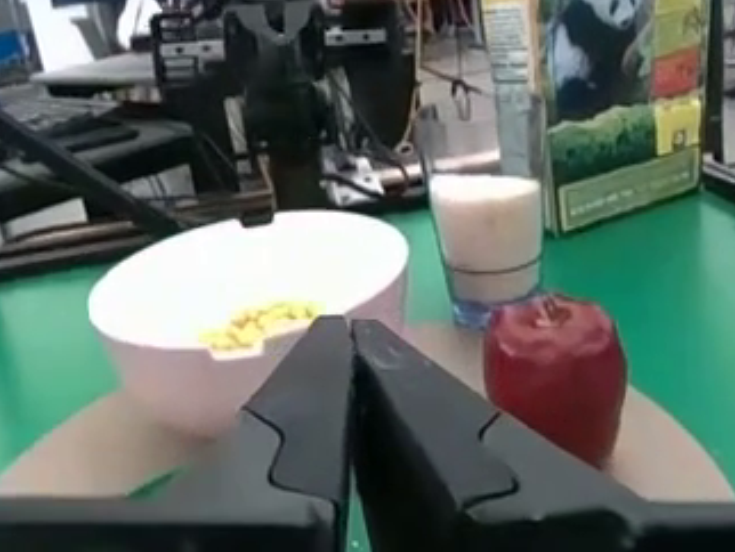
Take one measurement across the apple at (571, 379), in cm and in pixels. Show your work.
True size ≈ 6.1 cm
Opposite edges: (484, 361), (623, 390)
Apparent size = sqrt((623 - 484)^2 + (390 - 361)^2) = 142 px
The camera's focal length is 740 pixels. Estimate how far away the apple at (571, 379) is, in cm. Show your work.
Depth = focal length * true size / apparent size = 740 * 6.1 / 142 = 31.8 cm
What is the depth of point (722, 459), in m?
0.350
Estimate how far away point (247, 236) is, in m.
0.512
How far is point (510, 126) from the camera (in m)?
0.612
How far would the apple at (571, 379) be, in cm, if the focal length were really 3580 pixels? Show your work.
Depth = focal length * true size / apparent size = 3580 * 6.1 / 142 = 153.8 cm
